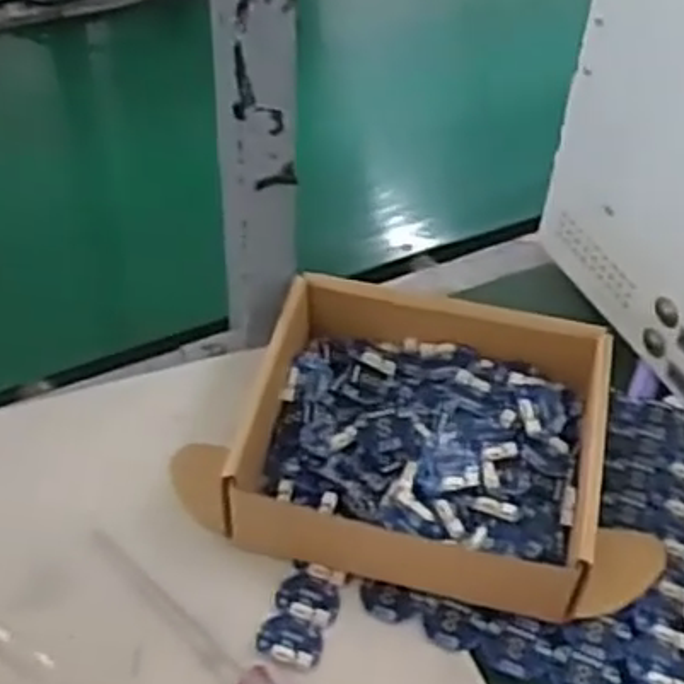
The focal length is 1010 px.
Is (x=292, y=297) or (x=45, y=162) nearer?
(x=292, y=297)

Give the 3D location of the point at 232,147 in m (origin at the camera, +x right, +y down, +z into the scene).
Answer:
(-0.051, -0.091, 0.466)

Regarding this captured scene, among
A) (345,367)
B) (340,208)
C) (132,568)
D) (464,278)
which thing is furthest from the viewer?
(340,208)

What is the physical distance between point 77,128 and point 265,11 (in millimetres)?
604

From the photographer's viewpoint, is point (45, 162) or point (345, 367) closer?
point (345, 367)

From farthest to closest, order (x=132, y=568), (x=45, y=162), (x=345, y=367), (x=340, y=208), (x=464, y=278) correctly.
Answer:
1. (x=340, y=208)
2. (x=45, y=162)
3. (x=464, y=278)
4. (x=345, y=367)
5. (x=132, y=568)

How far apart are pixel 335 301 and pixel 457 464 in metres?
0.118

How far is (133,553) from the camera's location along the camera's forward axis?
0.478 metres

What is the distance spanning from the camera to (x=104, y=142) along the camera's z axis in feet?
3.258

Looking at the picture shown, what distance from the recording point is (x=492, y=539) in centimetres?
46.5

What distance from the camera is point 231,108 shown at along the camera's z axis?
0.450 m

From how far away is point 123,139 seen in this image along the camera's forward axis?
1.006 meters

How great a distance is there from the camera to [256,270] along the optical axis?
1.708 feet

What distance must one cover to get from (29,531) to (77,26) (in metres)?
0.517

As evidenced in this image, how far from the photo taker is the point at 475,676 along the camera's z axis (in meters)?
0.461

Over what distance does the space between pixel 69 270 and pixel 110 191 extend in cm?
10.5

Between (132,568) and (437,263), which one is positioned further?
(437,263)

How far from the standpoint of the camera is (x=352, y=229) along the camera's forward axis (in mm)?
1241

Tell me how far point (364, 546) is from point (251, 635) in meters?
0.064

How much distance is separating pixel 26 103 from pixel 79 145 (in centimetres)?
7.4

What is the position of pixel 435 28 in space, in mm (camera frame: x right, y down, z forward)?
(119, -398, 1244)

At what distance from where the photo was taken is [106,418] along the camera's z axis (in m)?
0.556

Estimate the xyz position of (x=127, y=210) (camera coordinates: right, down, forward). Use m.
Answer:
(-0.225, -0.138, 1.047)
